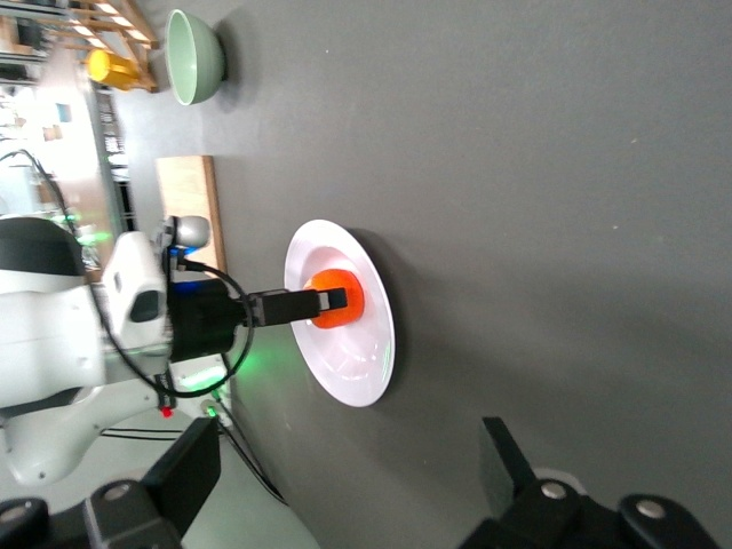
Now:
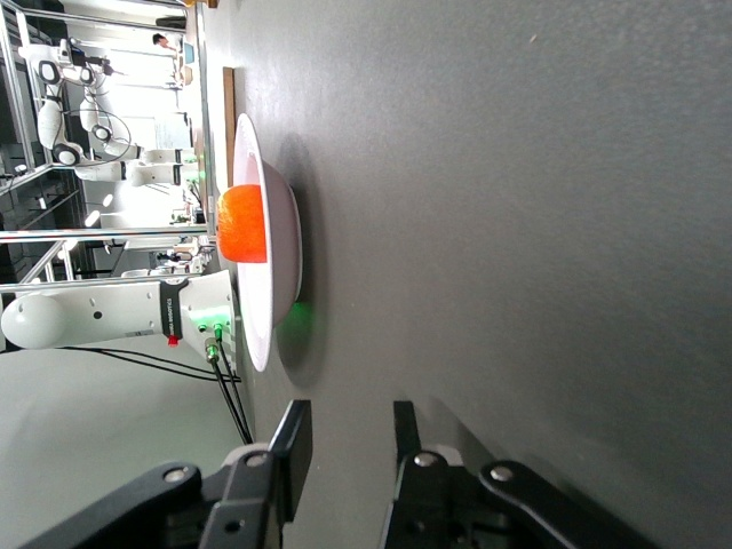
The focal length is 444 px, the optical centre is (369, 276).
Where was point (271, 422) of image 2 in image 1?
[323, 454]
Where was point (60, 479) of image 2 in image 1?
out of view
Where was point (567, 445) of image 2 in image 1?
[655, 382]
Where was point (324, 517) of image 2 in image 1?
[434, 497]
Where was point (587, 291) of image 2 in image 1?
[654, 322]
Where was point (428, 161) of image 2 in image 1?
[541, 266]
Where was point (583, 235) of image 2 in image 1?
[650, 302]
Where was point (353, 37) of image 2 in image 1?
[452, 187]
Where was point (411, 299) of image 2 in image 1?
[533, 335]
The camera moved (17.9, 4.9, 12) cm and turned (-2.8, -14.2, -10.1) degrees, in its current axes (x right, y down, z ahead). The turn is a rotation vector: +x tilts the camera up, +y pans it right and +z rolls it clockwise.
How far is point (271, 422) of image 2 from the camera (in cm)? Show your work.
Match in image 1: (323, 454)
Lens distortion: small
Without the rotation = (323, 454) rotated by (2.8, 14.2, 10.1) degrees = (405, 428)
Parallax in x = 405 - 271 = 134 px
Pixels from centre = 405 - 369 = 36 px
Depth = (focal length * move right - pixels from centre * move ahead) / parallax = (444 * 17.9 - 36 * 12) / 134 = (7947.6 - 432) / 134 = 7515.6 / 134 = 56.1 cm
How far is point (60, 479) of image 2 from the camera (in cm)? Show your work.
Match in image 1: out of view, so can't triangulate
Depth by eye ≈ 71.0 cm
